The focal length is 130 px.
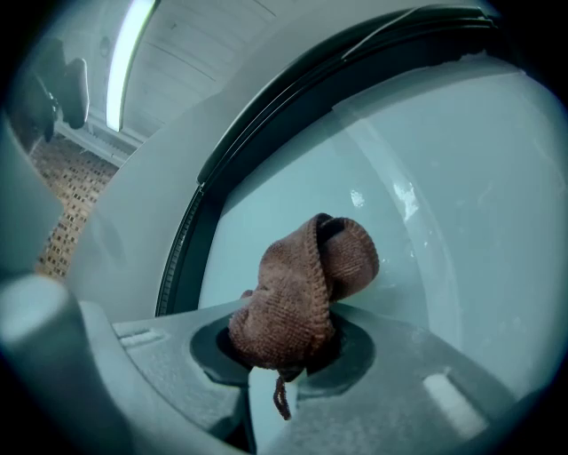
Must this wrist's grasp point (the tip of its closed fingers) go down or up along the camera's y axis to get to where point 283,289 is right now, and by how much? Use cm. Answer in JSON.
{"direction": "up", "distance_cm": 2.5}

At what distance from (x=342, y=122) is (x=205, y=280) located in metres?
0.425

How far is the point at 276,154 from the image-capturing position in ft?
0.932

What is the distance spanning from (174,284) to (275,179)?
32.5 centimetres

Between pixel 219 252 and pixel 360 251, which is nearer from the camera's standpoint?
pixel 360 251

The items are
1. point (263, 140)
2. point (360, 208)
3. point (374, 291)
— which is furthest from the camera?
point (263, 140)

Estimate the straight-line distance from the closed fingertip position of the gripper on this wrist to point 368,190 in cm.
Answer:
11.9

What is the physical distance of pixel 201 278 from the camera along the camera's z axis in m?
0.299

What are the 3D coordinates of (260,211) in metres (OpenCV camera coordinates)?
(-0.041, -0.025, 0.225)

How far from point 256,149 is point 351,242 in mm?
315

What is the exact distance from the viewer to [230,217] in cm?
32.1

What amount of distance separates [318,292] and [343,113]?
0.268 m

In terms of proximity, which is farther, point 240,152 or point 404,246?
point 240,152

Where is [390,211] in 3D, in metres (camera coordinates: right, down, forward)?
(0.083, -0.012, 0.088)

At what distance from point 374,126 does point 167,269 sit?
464mm

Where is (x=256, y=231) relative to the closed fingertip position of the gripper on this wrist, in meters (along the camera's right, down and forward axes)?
(-0.038, -0.045, 0.104)

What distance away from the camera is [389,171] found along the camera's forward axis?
0.099 m

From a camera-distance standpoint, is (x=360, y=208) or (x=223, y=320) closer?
(x=223, y=320)

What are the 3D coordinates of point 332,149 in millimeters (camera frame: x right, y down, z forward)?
(65, -105, 163)

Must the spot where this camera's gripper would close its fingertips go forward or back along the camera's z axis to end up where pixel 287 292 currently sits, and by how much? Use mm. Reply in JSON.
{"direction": "back", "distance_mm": 51}

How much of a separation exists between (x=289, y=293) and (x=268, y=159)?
317 mm

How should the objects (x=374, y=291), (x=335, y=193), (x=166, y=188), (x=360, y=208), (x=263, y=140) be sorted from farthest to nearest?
(x=166, y=188) → (x=263, y=140) → (x=335, y=193) → (x=360, y=208) → (x=374, y=291)

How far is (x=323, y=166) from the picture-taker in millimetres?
162

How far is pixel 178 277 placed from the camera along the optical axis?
259 millimetres

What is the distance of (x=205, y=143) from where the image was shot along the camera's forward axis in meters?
0.515

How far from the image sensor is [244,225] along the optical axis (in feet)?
0.811

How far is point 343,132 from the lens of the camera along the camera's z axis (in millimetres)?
161
